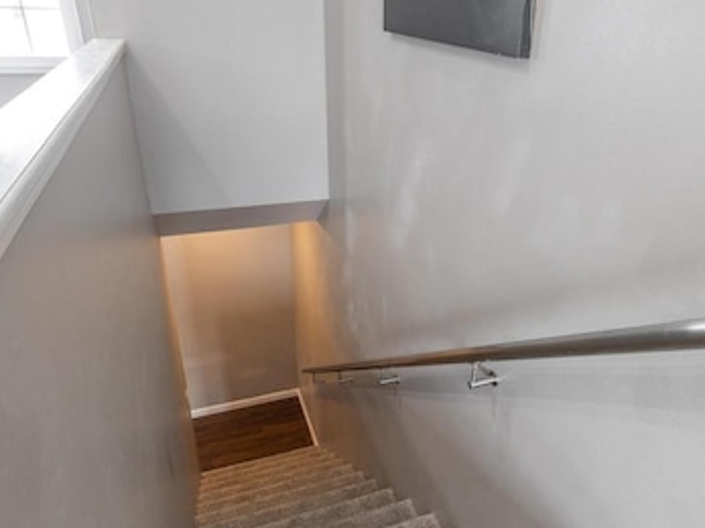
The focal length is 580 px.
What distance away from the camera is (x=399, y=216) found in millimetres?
2322

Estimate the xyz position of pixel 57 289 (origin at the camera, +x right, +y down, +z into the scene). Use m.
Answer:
(-0.53, 0.05, 1.10)

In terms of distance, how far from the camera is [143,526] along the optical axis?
5.16 ft

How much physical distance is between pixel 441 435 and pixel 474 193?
0.98 meters

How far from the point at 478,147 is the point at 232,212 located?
2.32m

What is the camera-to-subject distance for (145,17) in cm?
288

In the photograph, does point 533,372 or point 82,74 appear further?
point 82,74

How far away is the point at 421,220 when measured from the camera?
206 centimetres

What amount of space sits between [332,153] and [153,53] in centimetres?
104

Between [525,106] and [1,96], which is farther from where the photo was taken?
[1,96]

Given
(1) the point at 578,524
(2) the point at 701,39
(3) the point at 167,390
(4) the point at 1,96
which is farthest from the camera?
(4) the point at 1,96

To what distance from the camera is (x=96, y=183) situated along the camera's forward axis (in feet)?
5.60

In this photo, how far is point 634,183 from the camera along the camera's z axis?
3.17ft

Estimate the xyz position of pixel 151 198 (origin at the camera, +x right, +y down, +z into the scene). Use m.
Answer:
(-1.09, -0.36, 3.29)

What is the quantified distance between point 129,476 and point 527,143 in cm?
129

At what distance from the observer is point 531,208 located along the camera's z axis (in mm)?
1303

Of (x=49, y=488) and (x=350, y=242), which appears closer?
(x=49, y=488)

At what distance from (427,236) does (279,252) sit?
3786mm

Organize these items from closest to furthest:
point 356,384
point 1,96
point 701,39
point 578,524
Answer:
1. point 701,39
2. point 578,524
3. point 356,384
4. point 1,96

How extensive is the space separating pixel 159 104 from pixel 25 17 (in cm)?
232

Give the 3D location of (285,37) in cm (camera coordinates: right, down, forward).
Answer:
(-34, -120, 313)

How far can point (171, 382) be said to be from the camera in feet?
10.0

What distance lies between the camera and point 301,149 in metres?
3.46
